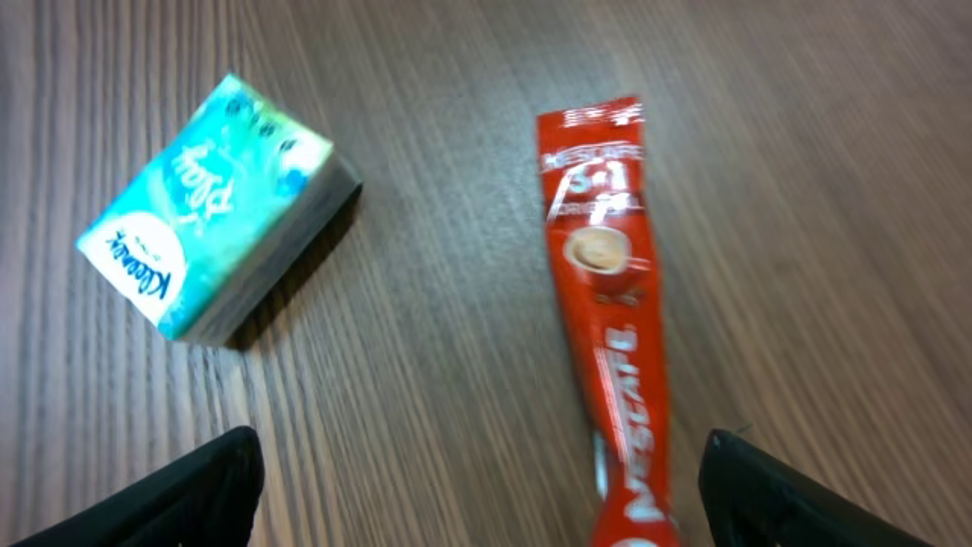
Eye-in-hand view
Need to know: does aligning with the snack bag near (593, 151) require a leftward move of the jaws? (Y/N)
N
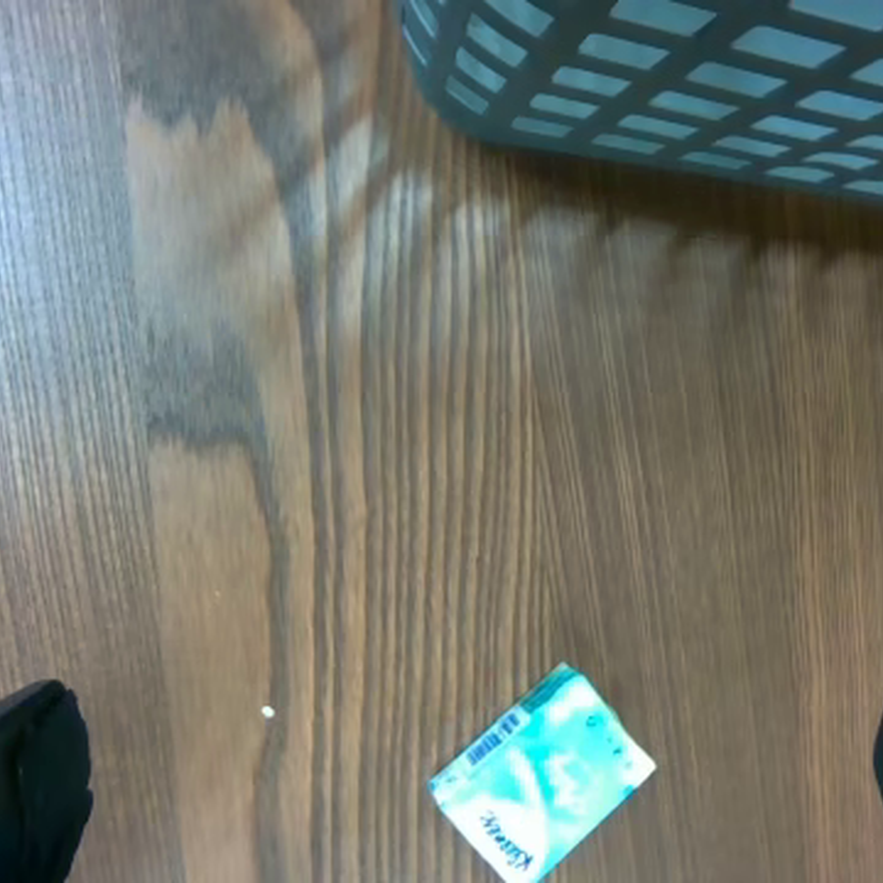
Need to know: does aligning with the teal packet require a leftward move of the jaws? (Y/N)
N
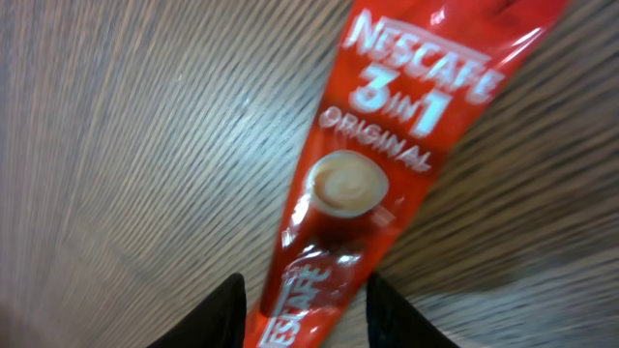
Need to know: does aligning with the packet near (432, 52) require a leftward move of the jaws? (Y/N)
N
